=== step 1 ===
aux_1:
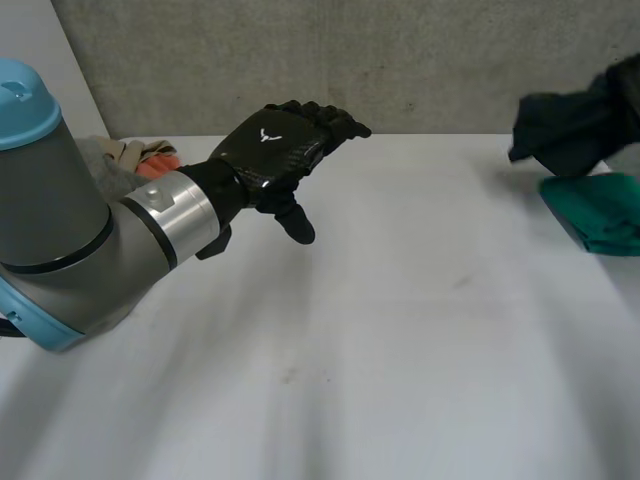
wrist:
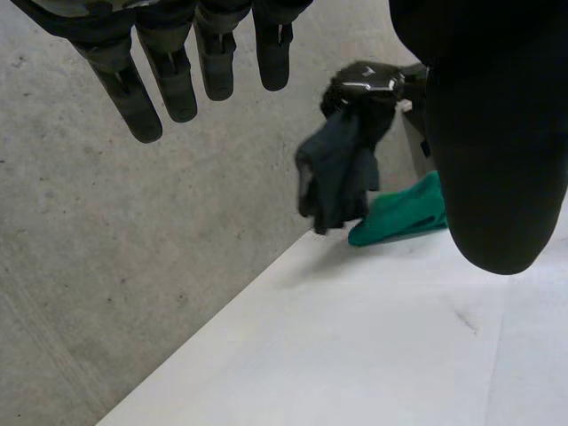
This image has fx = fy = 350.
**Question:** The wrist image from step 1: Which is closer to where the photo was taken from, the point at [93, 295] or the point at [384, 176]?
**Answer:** the point at [93, 295]

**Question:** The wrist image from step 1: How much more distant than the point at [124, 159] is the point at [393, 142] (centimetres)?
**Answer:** approx. 85.9 cm

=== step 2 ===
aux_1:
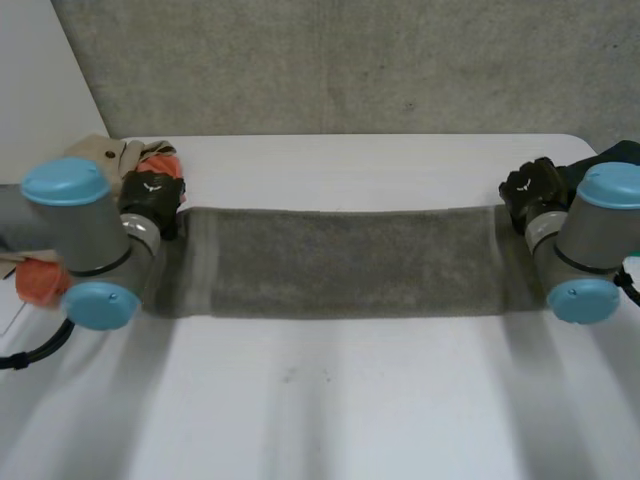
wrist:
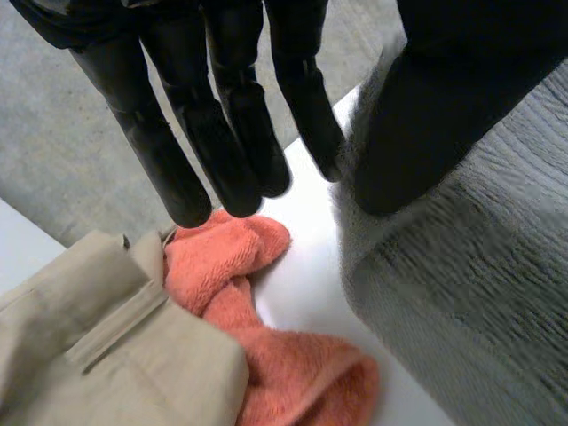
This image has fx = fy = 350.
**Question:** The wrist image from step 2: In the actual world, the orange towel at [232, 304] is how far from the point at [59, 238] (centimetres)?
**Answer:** approx. 44.3 cm

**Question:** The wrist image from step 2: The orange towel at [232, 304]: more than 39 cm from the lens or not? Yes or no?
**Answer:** no

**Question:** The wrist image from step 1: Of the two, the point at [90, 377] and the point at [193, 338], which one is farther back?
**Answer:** the point at [193, 338]

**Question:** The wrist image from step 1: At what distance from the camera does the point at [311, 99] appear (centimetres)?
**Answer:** approx. 114.5 cm

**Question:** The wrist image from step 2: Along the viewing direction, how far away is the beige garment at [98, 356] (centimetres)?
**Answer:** approx. 17.2 cm

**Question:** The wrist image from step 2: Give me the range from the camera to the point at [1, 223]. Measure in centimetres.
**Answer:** approx. 45.6 cm

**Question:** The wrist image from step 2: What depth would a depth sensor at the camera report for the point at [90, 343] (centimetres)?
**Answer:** approx. 17.2 cm

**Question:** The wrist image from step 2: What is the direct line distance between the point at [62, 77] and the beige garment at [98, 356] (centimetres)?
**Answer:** approx. 45.0 cm

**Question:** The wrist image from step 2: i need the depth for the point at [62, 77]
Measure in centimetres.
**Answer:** approx. 47.3 cm

